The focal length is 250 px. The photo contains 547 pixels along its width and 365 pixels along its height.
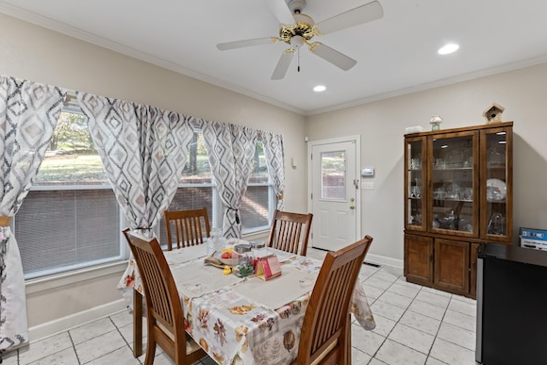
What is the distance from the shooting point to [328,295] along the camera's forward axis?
1.17 meters

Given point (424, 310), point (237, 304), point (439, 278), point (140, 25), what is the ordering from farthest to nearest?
point (439, 278) → point (424, 310) → point (140, 25) → point (237, 304)

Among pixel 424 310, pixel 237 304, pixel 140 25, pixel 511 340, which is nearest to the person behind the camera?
pixel 237 304

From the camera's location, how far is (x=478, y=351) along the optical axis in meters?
1.85

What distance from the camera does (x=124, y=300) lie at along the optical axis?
254 cm

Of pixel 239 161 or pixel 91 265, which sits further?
pixel 239 161

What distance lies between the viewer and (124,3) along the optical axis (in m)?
1.90

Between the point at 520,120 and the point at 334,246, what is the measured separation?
3.04 metres

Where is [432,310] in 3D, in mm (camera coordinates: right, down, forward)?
(1633, 1317, 2602)

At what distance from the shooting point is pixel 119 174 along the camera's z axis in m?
2.46

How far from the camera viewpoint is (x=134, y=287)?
184 cm

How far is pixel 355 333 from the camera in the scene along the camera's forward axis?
2.25m

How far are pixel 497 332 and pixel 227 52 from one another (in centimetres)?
327

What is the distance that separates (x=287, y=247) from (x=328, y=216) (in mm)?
2350

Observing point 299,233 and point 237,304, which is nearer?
point 237,304

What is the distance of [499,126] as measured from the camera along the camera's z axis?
8.75 feet

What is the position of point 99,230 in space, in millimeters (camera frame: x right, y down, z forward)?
(-1722, 474, 2523)

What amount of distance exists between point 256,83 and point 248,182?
4.75 feet

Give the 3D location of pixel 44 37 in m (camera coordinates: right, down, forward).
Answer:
(-1.92, -1.22, 2.12)

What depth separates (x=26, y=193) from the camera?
6.64ft

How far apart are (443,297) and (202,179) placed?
3.23 m

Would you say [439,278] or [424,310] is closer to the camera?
[424,310]

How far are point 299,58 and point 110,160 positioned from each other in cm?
216
